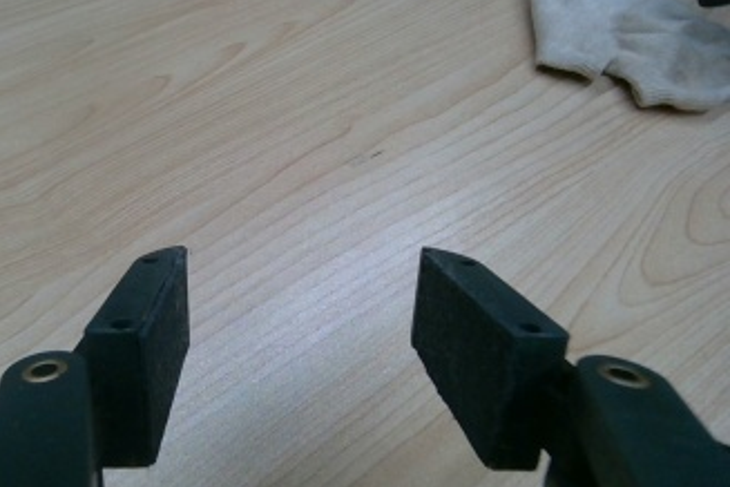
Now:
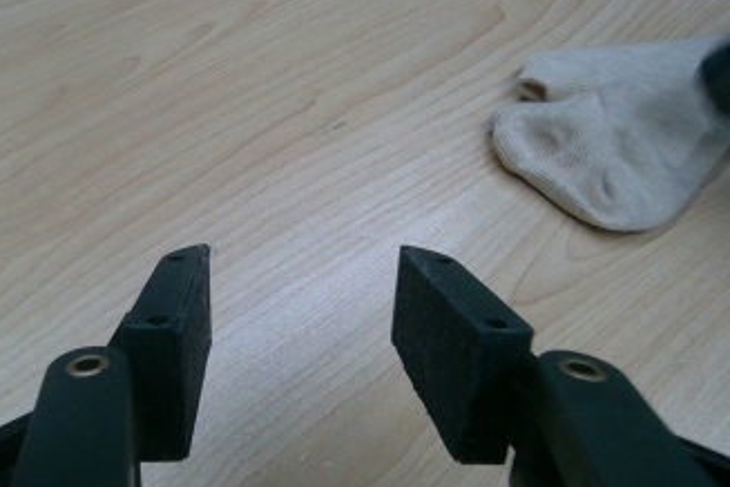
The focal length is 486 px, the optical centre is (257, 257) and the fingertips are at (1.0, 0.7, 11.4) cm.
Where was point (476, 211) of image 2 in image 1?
[521, 250]
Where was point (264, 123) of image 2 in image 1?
[299, 150]
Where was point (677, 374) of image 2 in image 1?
out of view
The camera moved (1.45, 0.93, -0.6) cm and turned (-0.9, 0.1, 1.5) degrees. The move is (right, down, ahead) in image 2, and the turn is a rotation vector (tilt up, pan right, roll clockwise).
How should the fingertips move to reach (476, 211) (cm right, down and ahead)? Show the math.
Same point in image 1: (521, 250)
Lens distortion: small
Without the rotation = (521, 250) rotated by (0.9, -0.1, -1.5) degrees = (520, 235)
Shift in x = 520 − 476 = 44 px
Pixels from centre = 520 − 257 = 263 px
Depth = (focal length × move right − pixels from centre × move ahead) ÷ shift = (486 × 1.45 − 263 × (-0.6)) ÷ 44 = (704.7 − (-157.8)) ÷ 44 = 862.5 ÷ 44 = 19.6 cm
Right of the camera = (x − centre x) × depth ÷ focal length = (476 − 257) × 19.6 ÷ 486 = 8.8 cm
Down from the camera = (y − centre y) × depth ÷ focal length = (211 − 257) × 19.6 ÷ 486 = -1.9 cm
Offset = (right, down, depth) − fingertips = (8.8, -1.9, 19.6) − (1.0, 0.7, 11.4) = (7.8, -2.6, 8.2) cm
Between the fingers? no
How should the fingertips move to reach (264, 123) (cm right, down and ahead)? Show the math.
Same point in image 1: (299, 150)
Lens distortion: small
Without the rotation = (299, 150) rotated by (0.9, -0.1, -1.5) degrees = (295, 141)
Shift in x = 295 − 264 = 31 px
Pixels from centre = 295 − 257 = 38 px
Depth = (focal length × move right − pixels from centre × move ahead) ÷ shift = (486 × 1.45 − 38 × (-0.6)) ÷ 31 = (704.7 − (-22.8)) ÷ 31 = 727.5 ÷ 31 = 23.5 cm
Right of the camera = (x − centre x) × depth ÷ focal length = (264 − 257) × 23.5 ÷ 486 = 0.3 cm
Down from the camera = (y − centre y) × depth ÷ focal length = (123 − 257) × 23.5 ÷ 486 = -6.5 cm
Offset = (right, down, depth) − fingertips = (0.3, -6.5, 23.5) − (1.0, 0.7, 11.4) = (-0.7, -7.2, 12.1) cm
Between the fingers? no
